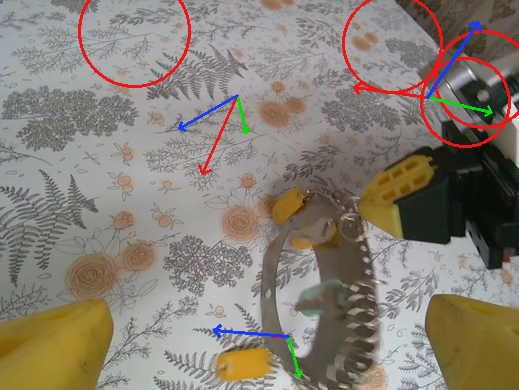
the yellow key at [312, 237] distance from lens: 27.3 cm
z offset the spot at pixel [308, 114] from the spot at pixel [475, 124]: 26.9 cm
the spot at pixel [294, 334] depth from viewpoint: 30.0 cm
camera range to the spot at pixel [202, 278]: 30.2 cm
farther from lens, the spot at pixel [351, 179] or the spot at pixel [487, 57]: the spot at pixel [487, 57]
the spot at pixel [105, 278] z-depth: 27.8 cm
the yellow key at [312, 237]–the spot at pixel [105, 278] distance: 18.6 cm
